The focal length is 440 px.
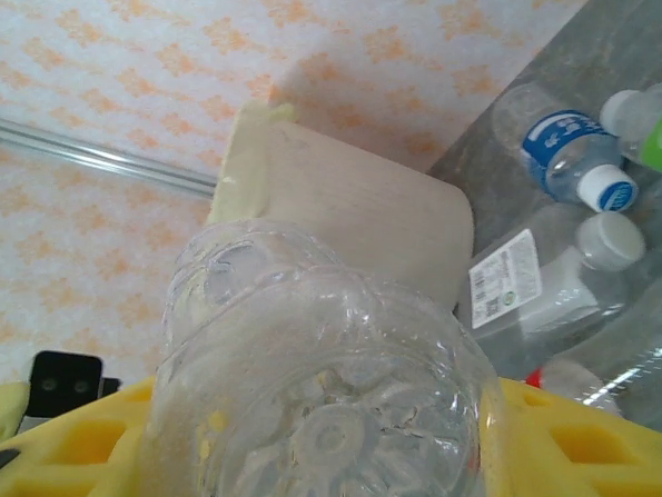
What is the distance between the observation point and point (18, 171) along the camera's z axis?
77.3 centimetres

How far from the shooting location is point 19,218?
0.747m

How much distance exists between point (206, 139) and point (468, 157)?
0.433 metres

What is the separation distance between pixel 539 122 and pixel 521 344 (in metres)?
0.197

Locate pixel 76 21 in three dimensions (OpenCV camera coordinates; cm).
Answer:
(-32.6, -29.1, 55.4)

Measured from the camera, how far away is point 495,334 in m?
0.358

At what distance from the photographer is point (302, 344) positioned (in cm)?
6.9

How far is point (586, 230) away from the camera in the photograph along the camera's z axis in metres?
0.293

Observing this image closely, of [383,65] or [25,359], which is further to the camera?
[25,359]

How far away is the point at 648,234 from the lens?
0.297m

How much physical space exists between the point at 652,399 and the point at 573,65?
1.033 ft

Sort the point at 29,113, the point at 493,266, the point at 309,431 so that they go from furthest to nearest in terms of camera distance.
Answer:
the point at 29,113, the point at 493,266, the point at 309,431

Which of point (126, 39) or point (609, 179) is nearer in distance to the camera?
point (609, 179)

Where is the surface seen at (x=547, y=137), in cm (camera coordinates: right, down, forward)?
(16.9, -8.7, 33.1)

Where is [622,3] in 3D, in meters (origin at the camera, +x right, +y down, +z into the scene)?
(0.259, -0.217, 0.371)

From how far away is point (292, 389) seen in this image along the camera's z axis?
6.7 cm

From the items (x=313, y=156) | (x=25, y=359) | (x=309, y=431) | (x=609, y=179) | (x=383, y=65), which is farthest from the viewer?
(x=25, y=359)

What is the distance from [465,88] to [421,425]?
0.561 m

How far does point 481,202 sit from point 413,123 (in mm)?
177

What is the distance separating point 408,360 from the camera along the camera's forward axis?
0.072 metres

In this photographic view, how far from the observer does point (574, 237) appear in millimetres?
304

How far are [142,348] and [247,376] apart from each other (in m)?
0.743
